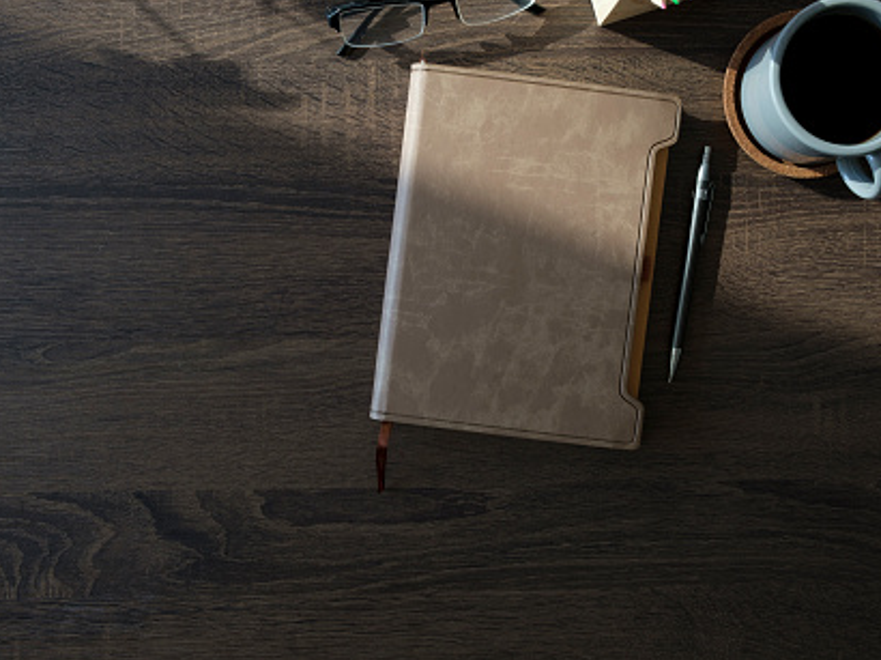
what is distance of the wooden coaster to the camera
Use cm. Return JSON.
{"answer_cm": 68.4}

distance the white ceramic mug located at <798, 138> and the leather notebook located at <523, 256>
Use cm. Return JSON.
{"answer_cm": 16.8}

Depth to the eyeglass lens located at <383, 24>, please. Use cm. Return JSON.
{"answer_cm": 68.2}

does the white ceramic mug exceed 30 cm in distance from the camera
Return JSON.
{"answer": true}

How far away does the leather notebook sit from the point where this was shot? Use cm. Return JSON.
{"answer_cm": 66.8}

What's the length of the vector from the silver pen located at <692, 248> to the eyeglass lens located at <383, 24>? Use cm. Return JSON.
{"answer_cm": 23.2}

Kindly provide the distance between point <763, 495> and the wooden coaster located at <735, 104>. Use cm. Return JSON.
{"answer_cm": 24.2}

